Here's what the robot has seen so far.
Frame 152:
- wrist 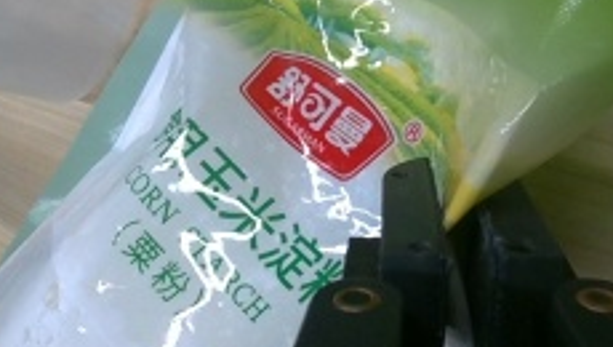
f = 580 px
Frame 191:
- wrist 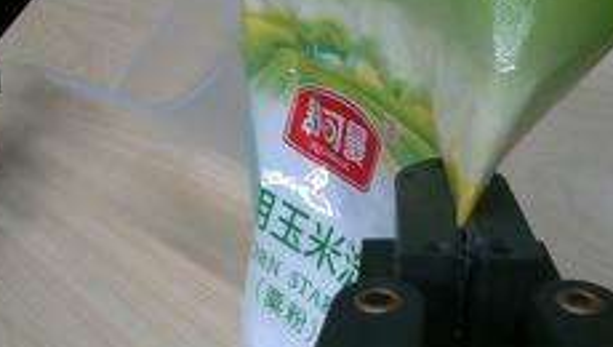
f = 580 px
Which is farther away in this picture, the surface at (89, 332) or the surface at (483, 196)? the surface at (89, 332)
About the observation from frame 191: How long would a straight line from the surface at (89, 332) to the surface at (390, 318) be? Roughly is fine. approximately 12 inches
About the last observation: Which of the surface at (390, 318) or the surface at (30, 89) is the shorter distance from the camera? the surface at (390, 318)
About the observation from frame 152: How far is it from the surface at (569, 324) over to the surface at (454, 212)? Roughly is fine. approximately 1 inch
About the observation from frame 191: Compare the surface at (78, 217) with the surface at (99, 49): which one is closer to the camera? the surface at (78, 217)
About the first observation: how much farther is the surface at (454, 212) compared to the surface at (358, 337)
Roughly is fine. approximately 1 inch
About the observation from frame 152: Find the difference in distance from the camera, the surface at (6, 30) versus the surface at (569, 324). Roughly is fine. approximately 5 inches
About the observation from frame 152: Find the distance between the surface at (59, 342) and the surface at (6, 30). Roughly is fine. approximately 5 inches
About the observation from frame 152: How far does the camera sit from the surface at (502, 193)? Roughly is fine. approximately 4 inches
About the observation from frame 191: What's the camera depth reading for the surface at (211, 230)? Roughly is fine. approximately 12 inches
